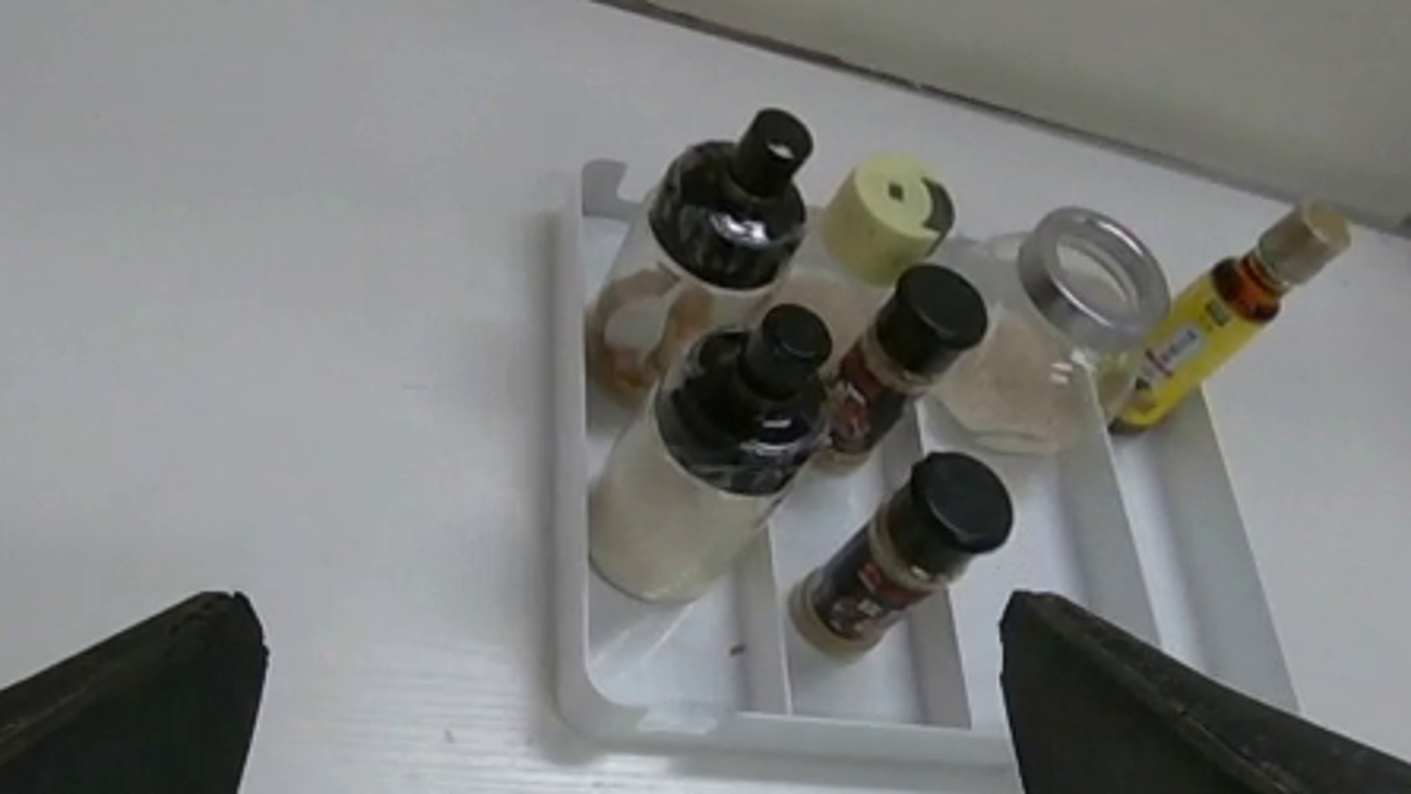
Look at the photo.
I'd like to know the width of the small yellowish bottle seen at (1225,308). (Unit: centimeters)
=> 3.6 cm
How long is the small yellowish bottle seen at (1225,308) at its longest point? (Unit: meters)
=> 0.122 m
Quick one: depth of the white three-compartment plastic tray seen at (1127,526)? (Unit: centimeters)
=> 56.3 cm
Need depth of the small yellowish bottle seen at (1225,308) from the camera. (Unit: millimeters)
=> 565 mm
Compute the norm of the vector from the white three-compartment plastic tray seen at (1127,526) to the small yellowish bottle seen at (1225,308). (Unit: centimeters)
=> 11.0 cm
